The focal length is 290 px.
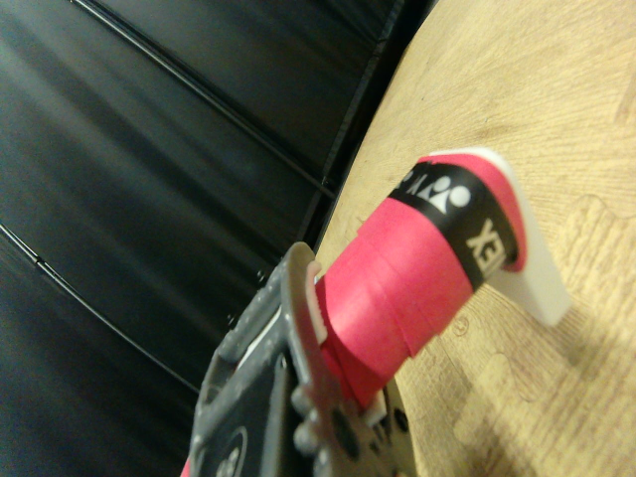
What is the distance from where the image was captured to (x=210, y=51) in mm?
682

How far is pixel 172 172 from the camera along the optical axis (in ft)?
2.243

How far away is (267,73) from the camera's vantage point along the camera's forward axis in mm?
696

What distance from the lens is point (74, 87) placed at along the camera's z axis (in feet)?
2.185

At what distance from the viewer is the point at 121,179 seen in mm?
669

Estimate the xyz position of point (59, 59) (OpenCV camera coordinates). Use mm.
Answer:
(-552, -342, 664)

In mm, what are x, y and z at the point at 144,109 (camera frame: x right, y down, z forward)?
(-362, -230, 679)

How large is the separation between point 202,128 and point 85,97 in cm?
26.3

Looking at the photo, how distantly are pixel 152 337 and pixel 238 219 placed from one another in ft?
1.043

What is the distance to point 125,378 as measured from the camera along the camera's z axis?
64.6 cm

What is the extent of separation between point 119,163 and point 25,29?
379 mm

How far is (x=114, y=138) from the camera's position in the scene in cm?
67.1

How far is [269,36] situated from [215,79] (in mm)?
161

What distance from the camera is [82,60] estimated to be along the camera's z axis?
66.7 centimetres

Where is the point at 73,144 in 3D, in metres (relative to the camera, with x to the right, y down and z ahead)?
(-0.514, -0.148, 0.661)

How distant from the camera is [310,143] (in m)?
0.713

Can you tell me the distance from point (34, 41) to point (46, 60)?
2.14 inches

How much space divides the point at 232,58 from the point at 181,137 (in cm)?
21.6
